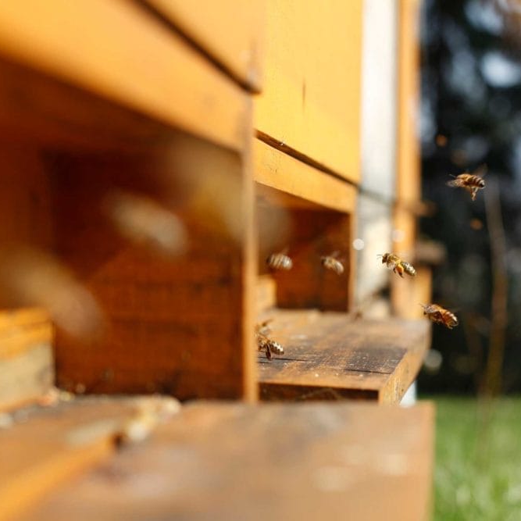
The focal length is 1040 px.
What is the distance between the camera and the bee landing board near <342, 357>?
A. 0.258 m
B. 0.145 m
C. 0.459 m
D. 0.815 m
C
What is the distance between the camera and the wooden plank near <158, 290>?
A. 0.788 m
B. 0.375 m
B
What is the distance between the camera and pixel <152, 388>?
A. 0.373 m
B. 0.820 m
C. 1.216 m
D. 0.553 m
A
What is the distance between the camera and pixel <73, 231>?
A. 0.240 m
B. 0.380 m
B
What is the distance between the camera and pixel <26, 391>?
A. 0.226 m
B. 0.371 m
B
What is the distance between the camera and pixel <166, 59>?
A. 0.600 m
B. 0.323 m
B
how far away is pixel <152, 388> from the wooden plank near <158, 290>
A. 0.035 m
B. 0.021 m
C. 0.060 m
A
